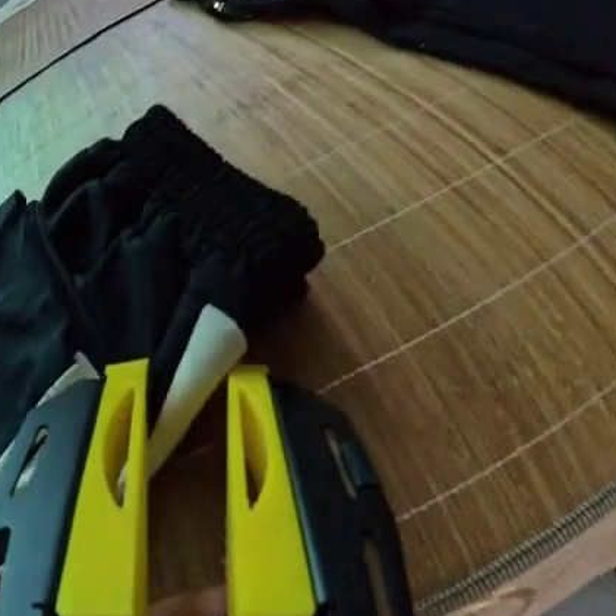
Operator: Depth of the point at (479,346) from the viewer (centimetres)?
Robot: Roughly 24.0 cm from the viewpoint.
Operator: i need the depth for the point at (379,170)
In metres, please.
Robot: About 0.318 m from the camera.
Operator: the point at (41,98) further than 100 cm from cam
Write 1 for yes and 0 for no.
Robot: 0
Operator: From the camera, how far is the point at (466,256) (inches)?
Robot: It's 10.6 in away.
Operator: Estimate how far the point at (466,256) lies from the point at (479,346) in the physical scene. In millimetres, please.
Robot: My estimate is 62 mm.
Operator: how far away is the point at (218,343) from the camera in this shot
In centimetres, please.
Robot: That's 18.3 cm.
